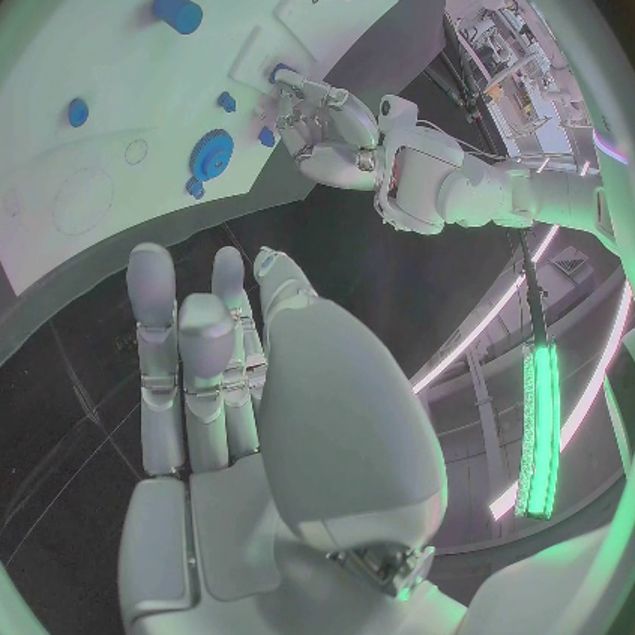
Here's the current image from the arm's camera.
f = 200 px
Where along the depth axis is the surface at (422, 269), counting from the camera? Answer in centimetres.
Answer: 103.5
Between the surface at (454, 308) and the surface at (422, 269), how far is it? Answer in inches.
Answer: 12.6
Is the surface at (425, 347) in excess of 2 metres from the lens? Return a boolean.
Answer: false
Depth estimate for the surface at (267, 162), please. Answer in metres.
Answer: 0.347
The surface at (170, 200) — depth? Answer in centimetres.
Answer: 20.7
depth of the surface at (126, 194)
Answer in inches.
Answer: 5.4
